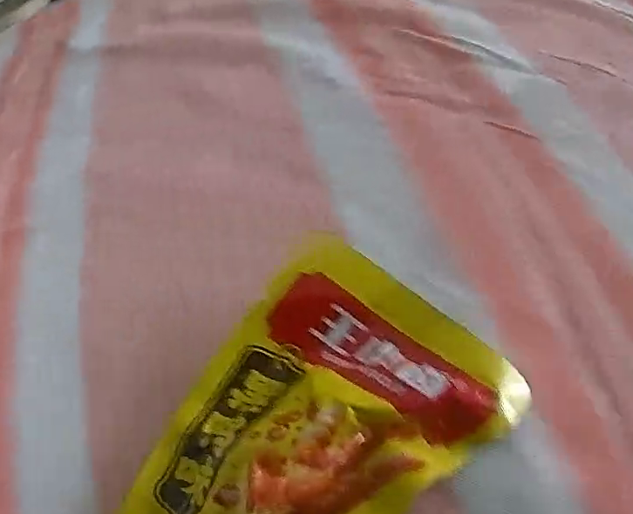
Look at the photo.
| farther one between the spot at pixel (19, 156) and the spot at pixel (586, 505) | spot at pixel (19, 156) |
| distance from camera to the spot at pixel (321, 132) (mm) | 185 |
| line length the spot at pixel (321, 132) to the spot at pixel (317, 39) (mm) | 72 |
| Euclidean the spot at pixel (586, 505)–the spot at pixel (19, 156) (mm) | 250 |
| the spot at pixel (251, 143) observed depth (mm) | 187 |
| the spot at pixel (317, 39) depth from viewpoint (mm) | 231 |
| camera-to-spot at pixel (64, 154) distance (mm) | 208 |
